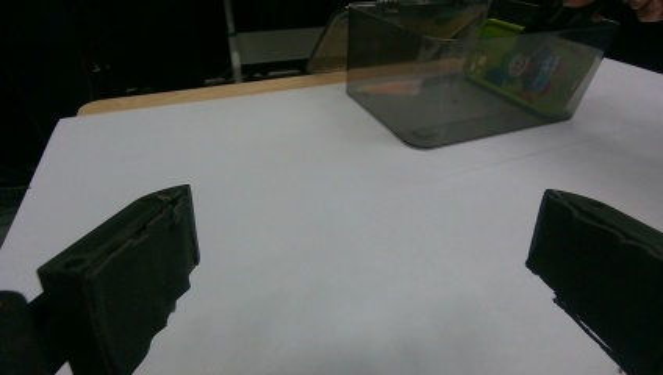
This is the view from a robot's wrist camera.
<question>Give the 3D distance separating the spot at pixel (429, 64) and the spot at pixel (361, 300).</question>
<answer>19.3 centimeters</answer>
<question>What's farther from the viewpoint: the spot at pixel (361, 300) or the spot at pixel (429, 64)?</question>
<answer>the spot at pixel (429, 64)</answer>
<question>The spot at pixel (250, 339) to the spot at pixel (591, 38), how far?</question>
<answer>38.8 centimeters</answer>
<question>Which one is more in the foreground, the spot at pixel (72, 83) or the spot at pixel (591, 38)?</question>
<answer>the spot at pixel (591, 38)</answer>
